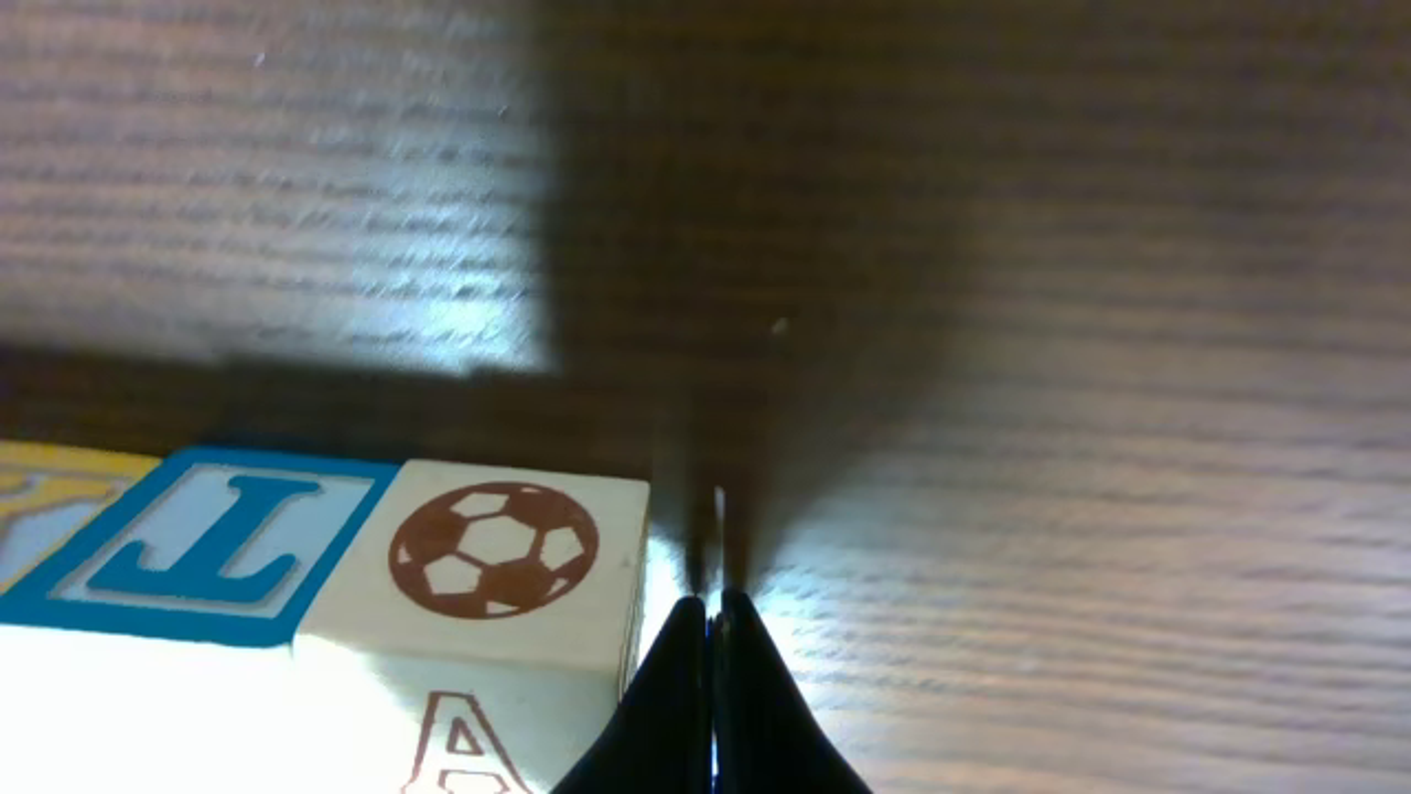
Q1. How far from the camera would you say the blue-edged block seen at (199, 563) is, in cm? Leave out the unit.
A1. 7.5

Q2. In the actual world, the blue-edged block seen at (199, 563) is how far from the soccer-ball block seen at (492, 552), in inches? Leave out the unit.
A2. 1.2

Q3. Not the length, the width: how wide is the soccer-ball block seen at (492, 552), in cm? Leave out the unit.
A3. 2.2

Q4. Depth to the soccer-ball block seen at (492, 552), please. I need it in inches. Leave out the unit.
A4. 3.1

